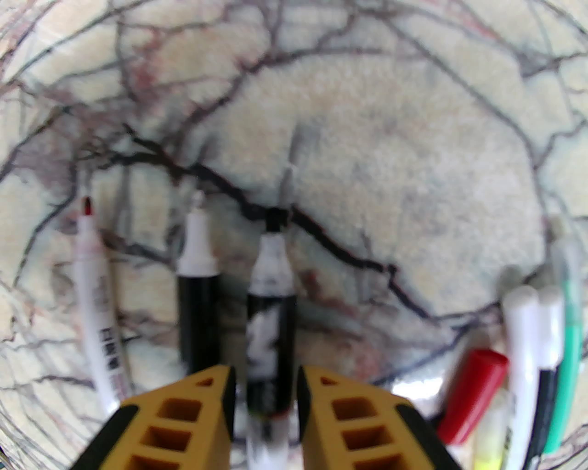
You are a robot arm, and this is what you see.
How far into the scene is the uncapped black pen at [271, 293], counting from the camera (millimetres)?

87 millimetres

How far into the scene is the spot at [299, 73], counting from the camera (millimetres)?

98 millimetres

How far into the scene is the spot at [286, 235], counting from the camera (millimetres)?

100 millimetres

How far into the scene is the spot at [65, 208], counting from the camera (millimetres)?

120 millimetres

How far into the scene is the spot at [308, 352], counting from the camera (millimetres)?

98 millimetres

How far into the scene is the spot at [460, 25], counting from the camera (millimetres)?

84 millimetres

